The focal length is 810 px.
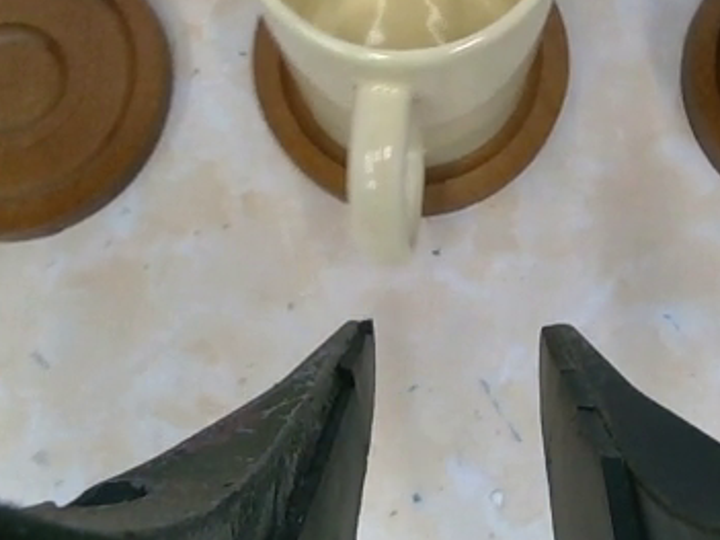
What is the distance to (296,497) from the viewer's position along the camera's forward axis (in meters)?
0.087

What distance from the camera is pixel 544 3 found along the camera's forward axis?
0.613 feet

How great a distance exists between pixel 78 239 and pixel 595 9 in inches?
7.84

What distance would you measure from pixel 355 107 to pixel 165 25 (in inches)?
5.21

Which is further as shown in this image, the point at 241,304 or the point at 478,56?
the point at 241,304

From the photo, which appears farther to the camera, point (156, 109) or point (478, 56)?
point (156, 109)

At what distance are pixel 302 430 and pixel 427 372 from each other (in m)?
0.175

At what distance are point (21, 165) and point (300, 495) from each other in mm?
230

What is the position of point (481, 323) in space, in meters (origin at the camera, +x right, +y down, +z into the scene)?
(0.041, 0.018, 0.270)

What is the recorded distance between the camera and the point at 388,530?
26.4 cm

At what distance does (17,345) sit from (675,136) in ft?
0.773

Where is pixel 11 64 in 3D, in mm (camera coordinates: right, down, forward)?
(-119, -71, 293)

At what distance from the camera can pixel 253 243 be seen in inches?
11.10

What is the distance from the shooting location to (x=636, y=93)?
27.6 cm

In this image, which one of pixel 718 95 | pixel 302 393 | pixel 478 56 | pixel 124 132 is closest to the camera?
pixel 302 393

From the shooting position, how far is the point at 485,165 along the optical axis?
0.267 m

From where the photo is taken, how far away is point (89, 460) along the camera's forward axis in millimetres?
277

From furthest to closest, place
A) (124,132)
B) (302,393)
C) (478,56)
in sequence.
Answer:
(124,132) → (478,56) → (302,393)

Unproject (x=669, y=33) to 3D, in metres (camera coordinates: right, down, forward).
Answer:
(0.113, -0.086, 0.278)

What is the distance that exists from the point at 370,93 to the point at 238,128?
107 millimetres

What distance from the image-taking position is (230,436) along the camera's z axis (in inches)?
3.80

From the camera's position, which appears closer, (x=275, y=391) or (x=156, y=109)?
(x=275, y=391)

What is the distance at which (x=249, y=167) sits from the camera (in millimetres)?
286
